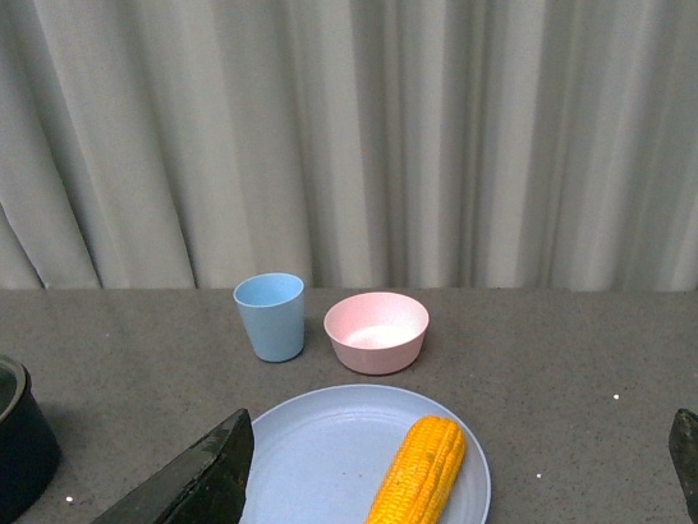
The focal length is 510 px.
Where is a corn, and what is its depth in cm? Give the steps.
Position in the image: (418, 481)
Opposite edges: (376, 495), (436, 523)
Size in the image = √((436 - 376)² + (523 - 495)²) = 66 px
Actual size ≈ 4.8 cm
Distance = focal length · actual size / size in the image = 510 · 4.8 / 66 = 37.1 cm
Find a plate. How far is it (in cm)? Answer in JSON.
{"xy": [327, 442], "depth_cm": 46.5}
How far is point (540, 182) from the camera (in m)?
0.68
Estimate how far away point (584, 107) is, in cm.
64.2
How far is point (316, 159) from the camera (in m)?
0.68
